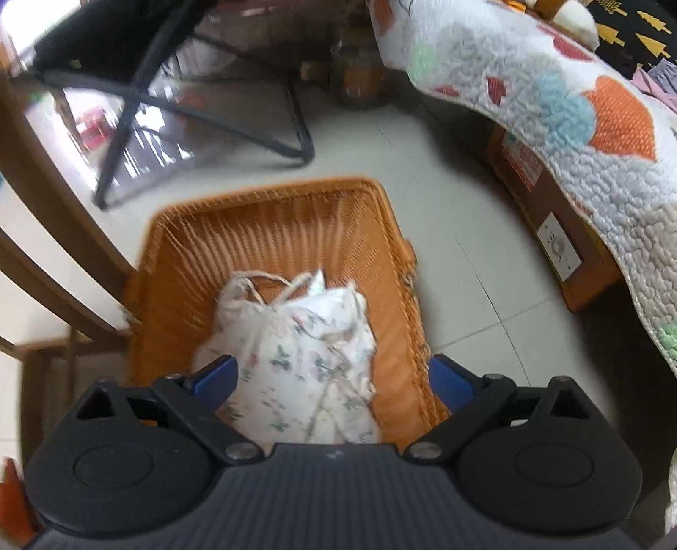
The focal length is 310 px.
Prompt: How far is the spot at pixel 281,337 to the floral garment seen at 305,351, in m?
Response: 0.038

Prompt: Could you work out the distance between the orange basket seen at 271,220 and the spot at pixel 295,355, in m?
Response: 0.182

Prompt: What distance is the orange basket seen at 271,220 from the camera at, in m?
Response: 0.410

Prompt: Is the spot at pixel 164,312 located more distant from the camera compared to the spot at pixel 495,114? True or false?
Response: false

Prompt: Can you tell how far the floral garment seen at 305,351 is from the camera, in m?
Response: 0.411

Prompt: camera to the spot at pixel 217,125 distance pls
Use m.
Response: 0.530

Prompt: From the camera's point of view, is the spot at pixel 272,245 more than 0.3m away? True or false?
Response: true

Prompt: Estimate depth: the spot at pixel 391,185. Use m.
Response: 0.657

